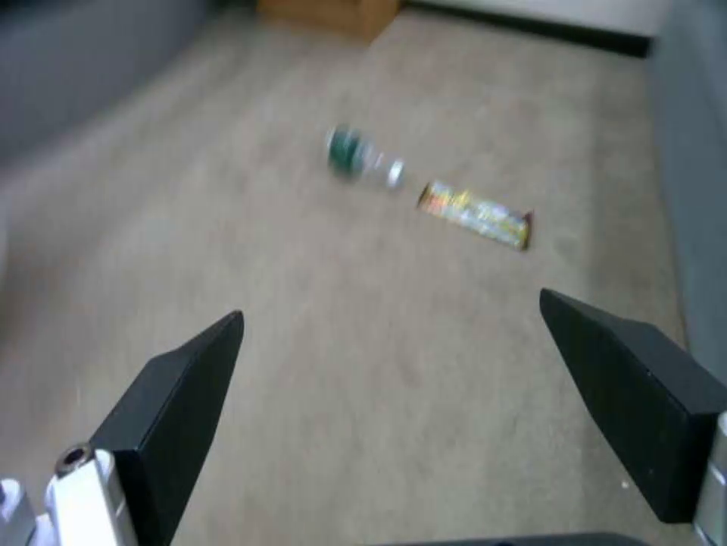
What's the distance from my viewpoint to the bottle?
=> About 726 mm
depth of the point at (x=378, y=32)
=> About 1213 mm
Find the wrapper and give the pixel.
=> (x=476, y=214)
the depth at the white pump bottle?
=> Not found
